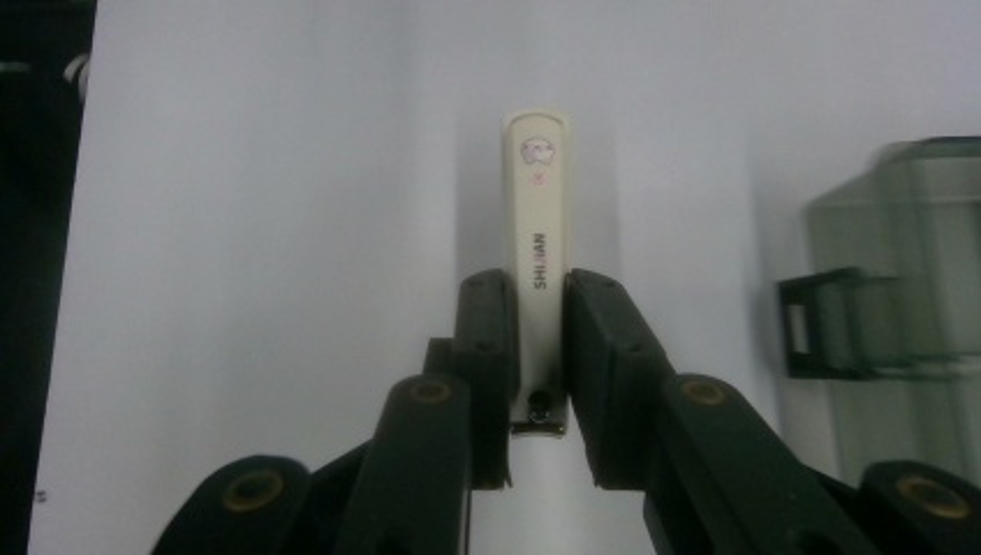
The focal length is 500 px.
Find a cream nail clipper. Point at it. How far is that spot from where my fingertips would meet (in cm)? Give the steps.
Where the fingertips would meet: pixel (529, 306), depth ≈ 11.2 cm
Cream nail clipper: pixel (535, 271), depth ≈ 8.7 cm
Ahead = object depth − fingertip depth = 8.7 − 11.2 = -2.5 cm
Right of the fingertips ≈ -0.1 cm
Down from the fingertips ≈ -0.7 cm
Straight-line distance = √(ahead² + right² + down²) = √((-2.5)² + (-0.1)² + (-0.7)²) = 2.6 cm
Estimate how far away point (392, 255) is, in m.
0.14
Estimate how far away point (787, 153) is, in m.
0.15
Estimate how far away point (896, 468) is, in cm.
5.7
